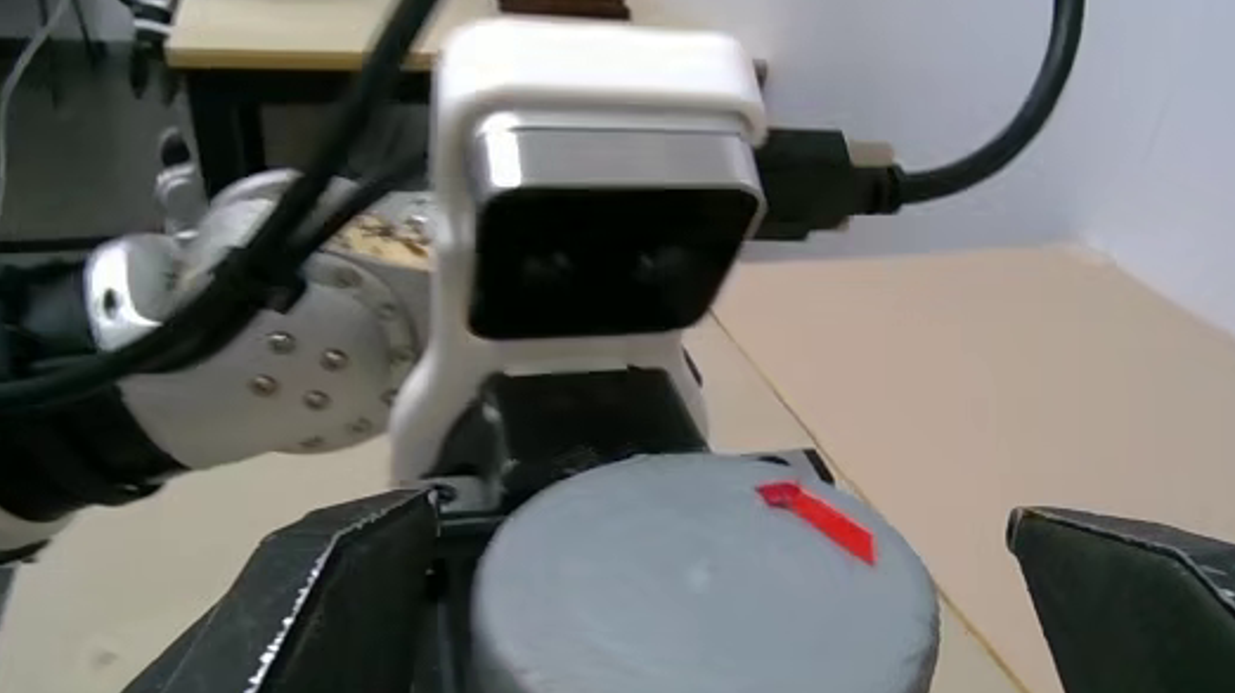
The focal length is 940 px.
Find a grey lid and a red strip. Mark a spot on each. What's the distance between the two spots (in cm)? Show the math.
Grey lid: pixel (694, 656), depth ~ 8.4 cm
Red strip: pixel (784, 495), depth ~ 10.6 cm
Offset in the image plane ~ 1.7 cm
Depth offset = 10.6 - 8.4 = 2.2 cm
Straight-line distance = sqrt(offset in the image plane**2 + depth offset**2) = sqrt(1.7**2 + 2.2**2) = 2.8 cm
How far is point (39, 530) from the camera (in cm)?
24.4
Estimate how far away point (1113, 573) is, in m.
0.085
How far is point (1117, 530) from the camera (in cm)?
8.7
